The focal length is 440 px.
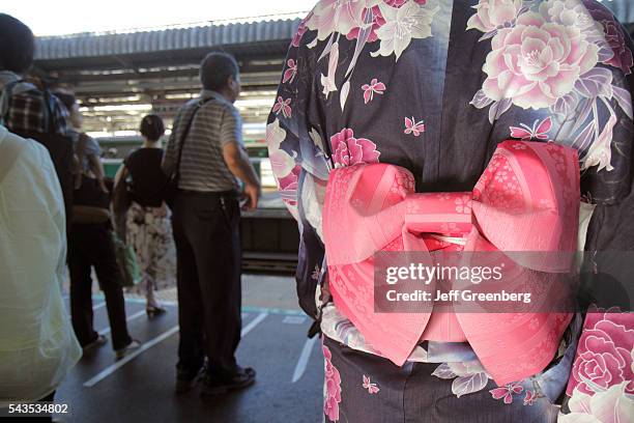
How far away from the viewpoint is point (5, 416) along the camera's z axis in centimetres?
124

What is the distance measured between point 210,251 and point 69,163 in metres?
0.72

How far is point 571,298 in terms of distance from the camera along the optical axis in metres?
0.75

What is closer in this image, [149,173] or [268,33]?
[149,173]

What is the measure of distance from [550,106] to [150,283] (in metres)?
3.27

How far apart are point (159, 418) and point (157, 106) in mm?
5933

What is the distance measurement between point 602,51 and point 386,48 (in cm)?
33

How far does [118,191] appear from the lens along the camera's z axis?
2834 mm

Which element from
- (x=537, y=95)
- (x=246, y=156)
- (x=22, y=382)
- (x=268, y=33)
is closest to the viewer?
(x=537, y=95)

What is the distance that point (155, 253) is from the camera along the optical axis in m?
3.30

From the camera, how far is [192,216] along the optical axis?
2131 millimetres

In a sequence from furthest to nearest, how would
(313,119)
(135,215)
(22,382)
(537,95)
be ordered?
(135,215), (22,382), (313,119), (537,95)

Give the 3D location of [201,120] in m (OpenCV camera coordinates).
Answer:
(-0.56, -0.44, 2.12)

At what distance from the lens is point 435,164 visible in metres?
0.73

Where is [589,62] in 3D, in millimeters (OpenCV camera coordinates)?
(419, -228, 671)

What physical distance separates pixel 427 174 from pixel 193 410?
1854 mm

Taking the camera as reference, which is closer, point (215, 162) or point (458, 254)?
point (458, 254)

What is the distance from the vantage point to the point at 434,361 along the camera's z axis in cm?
74

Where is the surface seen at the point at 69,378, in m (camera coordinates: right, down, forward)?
(-1.35, 0.91, 2.38)

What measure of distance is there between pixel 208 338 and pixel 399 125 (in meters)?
1.77

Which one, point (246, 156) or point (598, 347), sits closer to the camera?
point (598, 347)

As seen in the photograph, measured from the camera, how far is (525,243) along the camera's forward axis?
640 mm

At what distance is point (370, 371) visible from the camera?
78cm
